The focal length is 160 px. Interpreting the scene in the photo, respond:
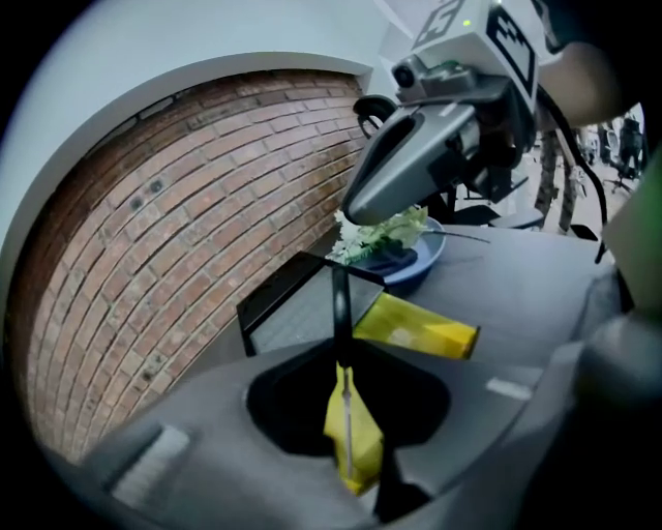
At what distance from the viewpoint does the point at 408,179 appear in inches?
3.17

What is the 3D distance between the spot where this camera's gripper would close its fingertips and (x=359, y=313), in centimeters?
8.3

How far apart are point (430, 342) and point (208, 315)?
562 mm

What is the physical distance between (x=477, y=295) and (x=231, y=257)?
0.582 m

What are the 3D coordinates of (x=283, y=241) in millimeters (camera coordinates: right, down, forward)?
(-180, -76, 525)

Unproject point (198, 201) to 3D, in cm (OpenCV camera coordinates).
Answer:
(-38.4, -17.4, 33.6)

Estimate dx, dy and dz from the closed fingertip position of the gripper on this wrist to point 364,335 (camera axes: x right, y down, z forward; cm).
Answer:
(3.5, 5.6, 11.0)

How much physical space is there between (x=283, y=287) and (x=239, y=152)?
44.4 centimetres

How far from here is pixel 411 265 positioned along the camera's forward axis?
0.289 m

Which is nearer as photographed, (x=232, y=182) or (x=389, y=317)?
(x=389, y=317)

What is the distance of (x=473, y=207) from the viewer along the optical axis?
79.7 centimetres

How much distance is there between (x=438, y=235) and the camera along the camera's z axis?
0.919 ft

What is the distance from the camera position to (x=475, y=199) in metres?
1.426

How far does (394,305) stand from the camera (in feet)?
0.674

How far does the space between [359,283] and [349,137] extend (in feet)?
2.483

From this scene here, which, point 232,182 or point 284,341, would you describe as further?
point 232,182

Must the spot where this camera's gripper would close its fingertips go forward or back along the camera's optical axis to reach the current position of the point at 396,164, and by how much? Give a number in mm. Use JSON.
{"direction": "back", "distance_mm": 30}

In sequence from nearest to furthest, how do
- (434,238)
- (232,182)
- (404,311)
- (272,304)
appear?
(404,311) < (272,304) < (434,238) < (232,182)

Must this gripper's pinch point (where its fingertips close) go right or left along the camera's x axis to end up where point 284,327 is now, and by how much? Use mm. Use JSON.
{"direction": "left", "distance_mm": 86}

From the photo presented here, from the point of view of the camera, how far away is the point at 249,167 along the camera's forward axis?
0.409m

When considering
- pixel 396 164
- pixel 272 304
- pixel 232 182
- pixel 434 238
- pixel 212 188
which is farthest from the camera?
pixel 232 182

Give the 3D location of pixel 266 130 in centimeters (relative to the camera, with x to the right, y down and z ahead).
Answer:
(-23.5, -45.0, 41.0)

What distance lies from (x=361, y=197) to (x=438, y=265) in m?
0.245

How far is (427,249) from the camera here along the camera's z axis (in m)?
0.296

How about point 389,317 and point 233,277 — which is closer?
point 389,317

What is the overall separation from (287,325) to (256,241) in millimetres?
340

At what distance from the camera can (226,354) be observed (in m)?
0.330
